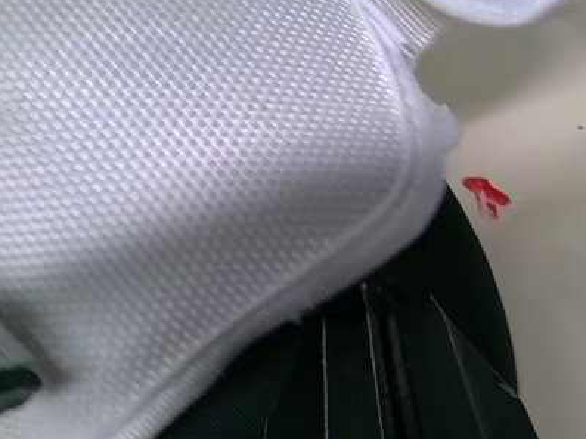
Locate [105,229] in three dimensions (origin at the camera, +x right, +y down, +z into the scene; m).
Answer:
(-0.024, 0.001, 0.075)

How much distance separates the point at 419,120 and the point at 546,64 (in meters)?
0.10

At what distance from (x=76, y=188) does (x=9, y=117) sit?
0.01m

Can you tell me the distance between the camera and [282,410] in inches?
2.62

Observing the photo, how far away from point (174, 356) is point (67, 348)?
0.54 inches

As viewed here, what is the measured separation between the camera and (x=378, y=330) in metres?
0.08

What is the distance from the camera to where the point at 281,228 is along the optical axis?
0.08m

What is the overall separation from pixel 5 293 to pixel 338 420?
46 mm

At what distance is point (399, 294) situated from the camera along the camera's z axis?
8.6 cm

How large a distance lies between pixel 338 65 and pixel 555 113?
0.304ft

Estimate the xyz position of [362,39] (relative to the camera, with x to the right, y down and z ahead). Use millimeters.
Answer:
(11, -27, 89)

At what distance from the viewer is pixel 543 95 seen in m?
0.16

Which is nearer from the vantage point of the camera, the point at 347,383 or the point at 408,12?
the point at 347,383

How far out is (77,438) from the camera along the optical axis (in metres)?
0.07

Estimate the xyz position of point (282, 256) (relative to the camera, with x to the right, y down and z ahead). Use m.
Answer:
(-0.001, 0.005, 0.076)

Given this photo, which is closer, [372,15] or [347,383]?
[347,383]

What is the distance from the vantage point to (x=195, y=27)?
8.6cm

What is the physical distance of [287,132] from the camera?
0.08 m

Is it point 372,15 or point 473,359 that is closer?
point 473,359

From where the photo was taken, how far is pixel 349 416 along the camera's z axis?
0.06m
